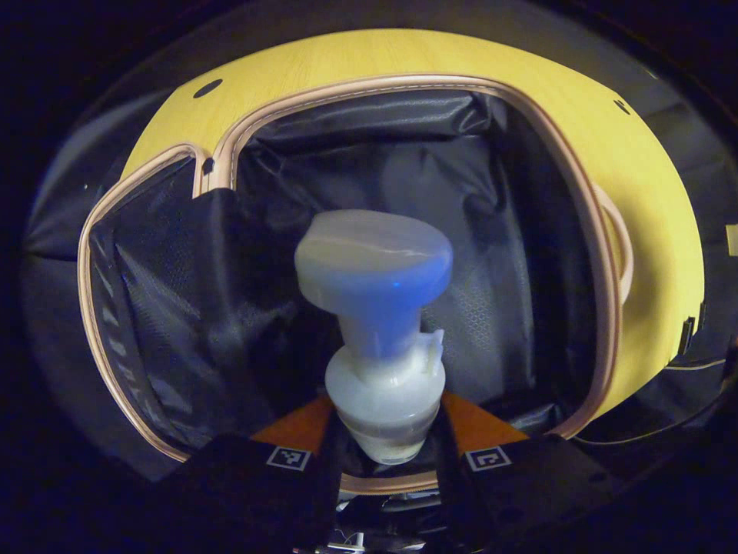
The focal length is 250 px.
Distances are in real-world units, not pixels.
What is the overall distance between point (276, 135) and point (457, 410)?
0.244 meters

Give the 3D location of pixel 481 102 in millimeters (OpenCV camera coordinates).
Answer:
(95, -183, 154)

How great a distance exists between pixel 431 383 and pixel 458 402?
4.7 centimetres

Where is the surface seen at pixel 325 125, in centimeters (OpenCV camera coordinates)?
(-3.9, -13.8, 16.5)

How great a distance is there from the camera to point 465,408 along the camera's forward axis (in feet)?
0.339

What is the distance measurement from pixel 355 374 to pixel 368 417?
0.020 metres

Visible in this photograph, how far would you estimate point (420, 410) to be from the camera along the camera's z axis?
7.9cm

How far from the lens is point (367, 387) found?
83 mm

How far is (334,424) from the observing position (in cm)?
9.8

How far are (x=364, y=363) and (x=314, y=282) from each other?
0.036m

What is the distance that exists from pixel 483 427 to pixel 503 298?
160 mm

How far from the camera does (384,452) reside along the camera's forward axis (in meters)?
0.111

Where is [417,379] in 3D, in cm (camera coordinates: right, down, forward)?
(1.7, 4.2, 8.2)

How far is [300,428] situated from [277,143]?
22.1cm

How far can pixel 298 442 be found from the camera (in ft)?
0.257

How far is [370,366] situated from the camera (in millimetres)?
76

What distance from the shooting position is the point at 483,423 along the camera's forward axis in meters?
0.085

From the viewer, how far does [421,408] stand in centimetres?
7.9
